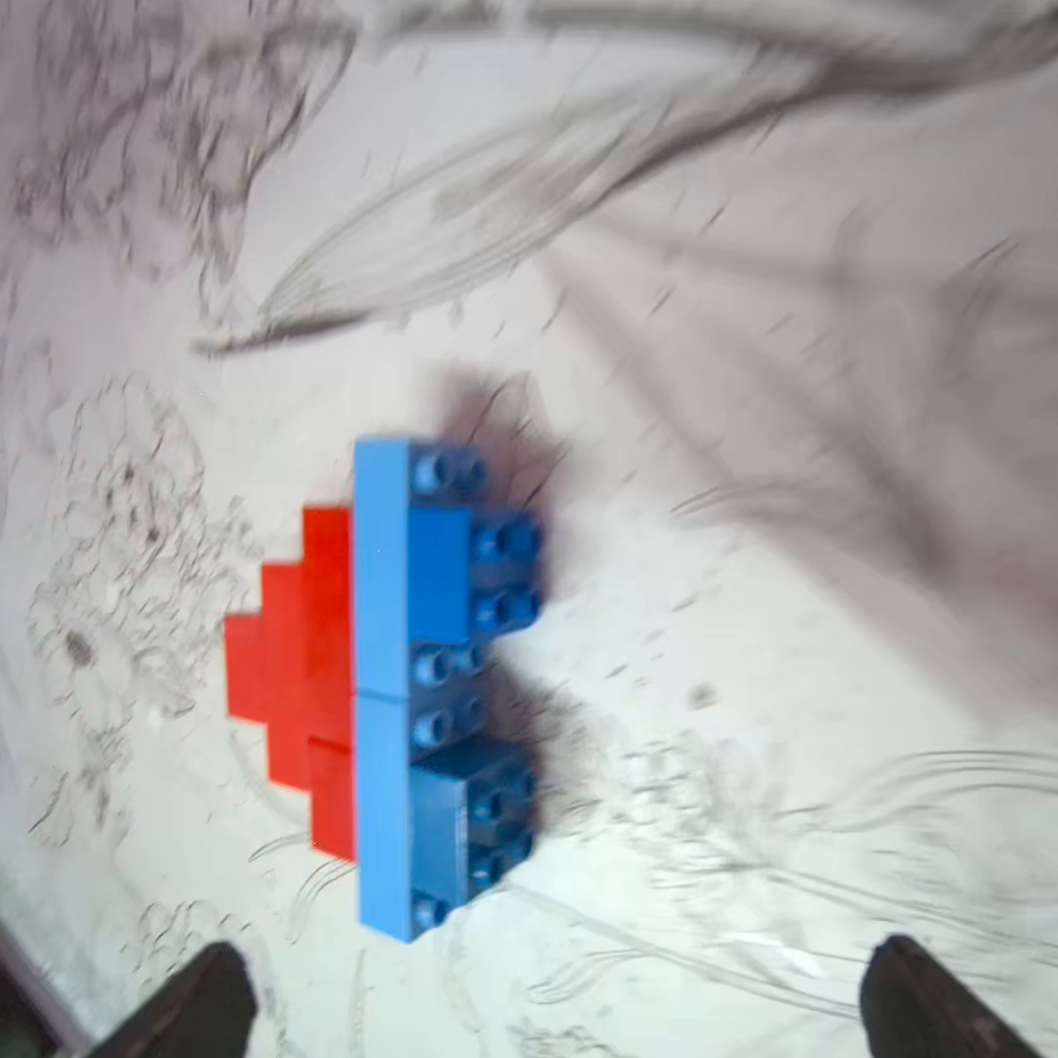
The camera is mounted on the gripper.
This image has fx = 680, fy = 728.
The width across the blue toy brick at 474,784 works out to 1.3 inches.
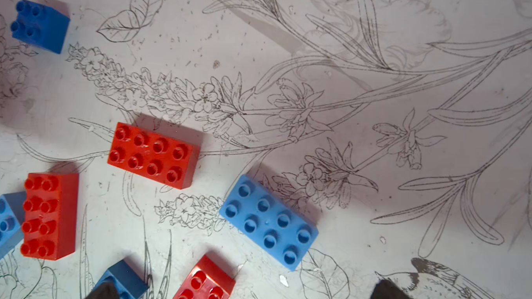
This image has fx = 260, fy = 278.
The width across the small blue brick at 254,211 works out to 1.3 inches.
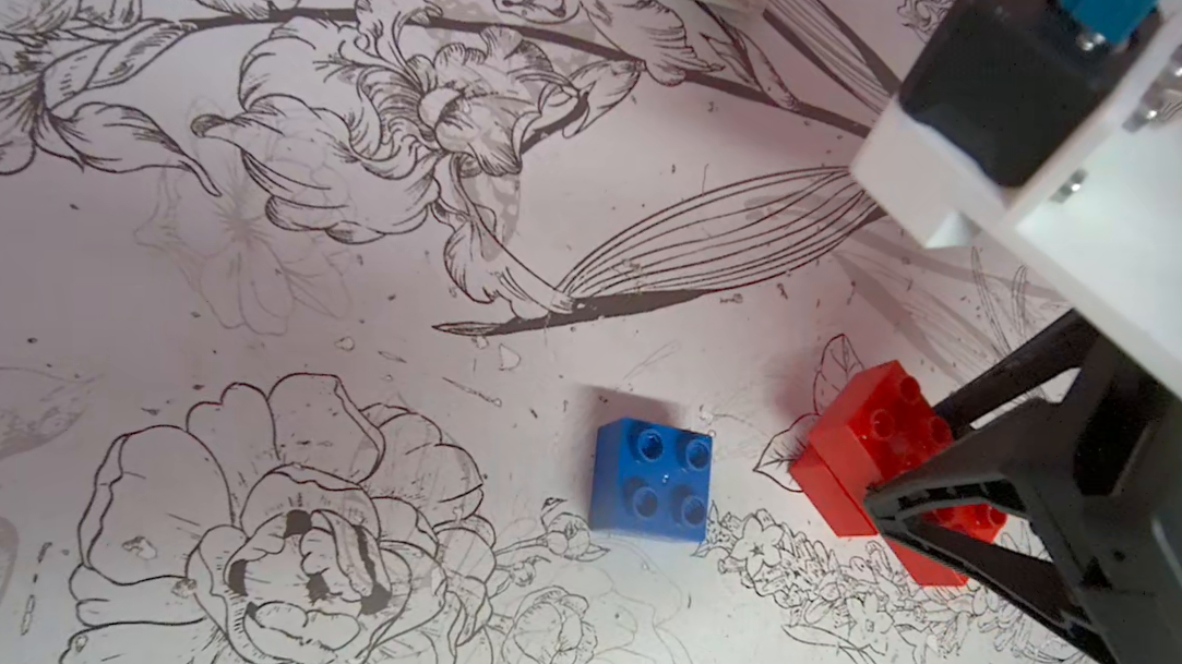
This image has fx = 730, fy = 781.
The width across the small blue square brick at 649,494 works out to 1.4 inches.
